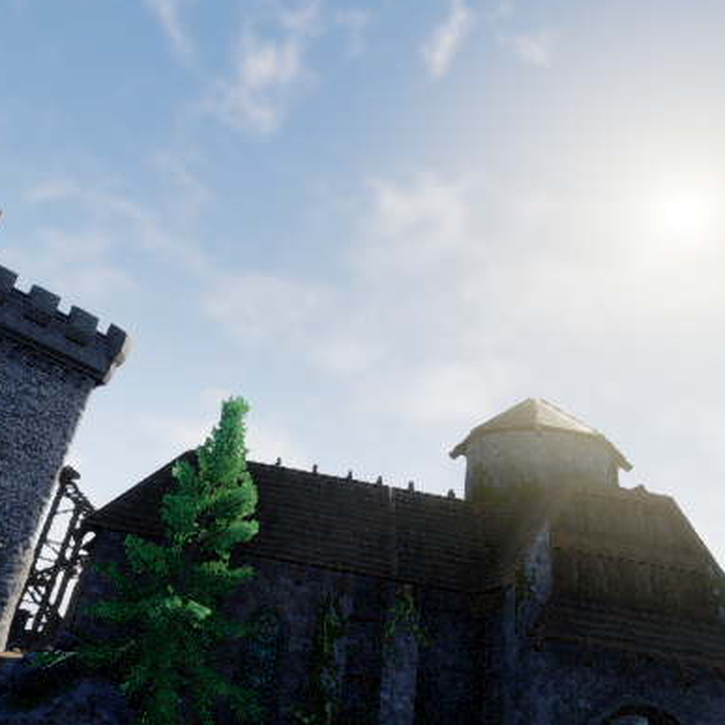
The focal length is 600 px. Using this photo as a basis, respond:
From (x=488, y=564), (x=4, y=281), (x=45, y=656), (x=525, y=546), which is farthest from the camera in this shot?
(x=4, y=281)

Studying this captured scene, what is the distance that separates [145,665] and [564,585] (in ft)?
35.4

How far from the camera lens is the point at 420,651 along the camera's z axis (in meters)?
18.6

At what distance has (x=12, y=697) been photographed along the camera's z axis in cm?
1403

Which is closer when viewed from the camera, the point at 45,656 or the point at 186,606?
the point at 45,656

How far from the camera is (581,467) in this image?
22.3 m

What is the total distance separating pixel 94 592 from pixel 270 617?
5205 millimetres

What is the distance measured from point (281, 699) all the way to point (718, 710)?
11.2 meters

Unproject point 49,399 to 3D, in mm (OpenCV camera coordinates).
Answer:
(-17244, 1964, 32636)

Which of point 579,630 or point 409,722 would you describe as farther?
point 409,722

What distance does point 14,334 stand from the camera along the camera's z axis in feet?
102

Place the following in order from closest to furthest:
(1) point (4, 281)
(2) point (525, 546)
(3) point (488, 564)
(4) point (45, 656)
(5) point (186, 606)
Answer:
(4) point (45, 656), (5) point (186, 606), (2) point (525, 546), (3) point (488, 564), (1) point (4, 281)

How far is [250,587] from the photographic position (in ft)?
61.7

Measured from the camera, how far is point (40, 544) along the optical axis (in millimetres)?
35601

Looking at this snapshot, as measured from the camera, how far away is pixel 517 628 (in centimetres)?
1654

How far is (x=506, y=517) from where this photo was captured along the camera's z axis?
2130cm

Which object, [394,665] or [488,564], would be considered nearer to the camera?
[394,665]

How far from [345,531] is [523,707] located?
6815 mm

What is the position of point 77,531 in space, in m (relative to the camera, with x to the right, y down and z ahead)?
(-8.47, 4.91, 18.08)

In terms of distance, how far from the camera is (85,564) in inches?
1416

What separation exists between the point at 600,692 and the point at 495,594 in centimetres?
315

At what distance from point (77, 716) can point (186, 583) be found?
3.93 metres

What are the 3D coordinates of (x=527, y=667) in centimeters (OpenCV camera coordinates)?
(406, 750, 1620)
